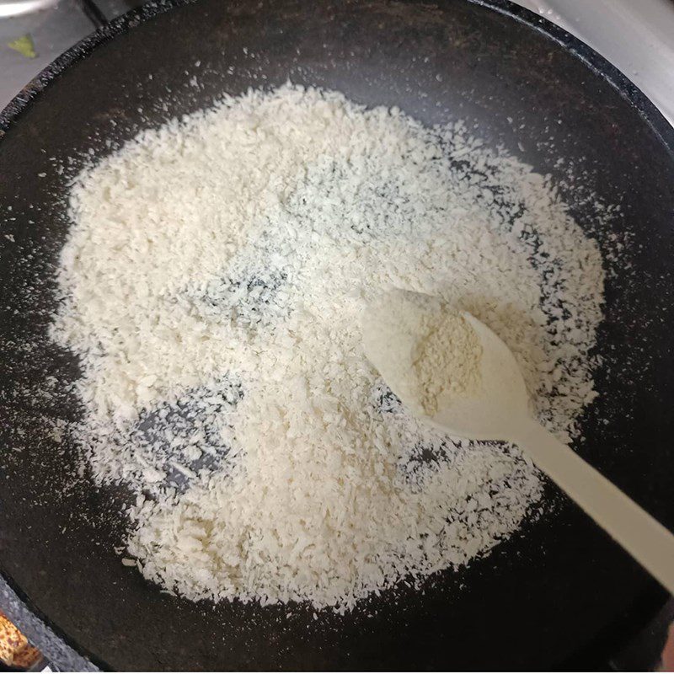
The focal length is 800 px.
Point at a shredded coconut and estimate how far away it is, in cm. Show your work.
Position in the image: (280, 342)
Opposite edges: (124, 561), (499, 152)
Size in the image = √((499 − 124)² + (561 − 152)²) = 555 px
Actual size ≈ 20.0 cm
Depth = focal length × actual size ÷ size in the image = 800 × 20.0 ÷ 555 = 28.8 cm
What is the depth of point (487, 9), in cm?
29.5
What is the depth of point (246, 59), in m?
0.316
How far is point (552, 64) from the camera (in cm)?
29.6
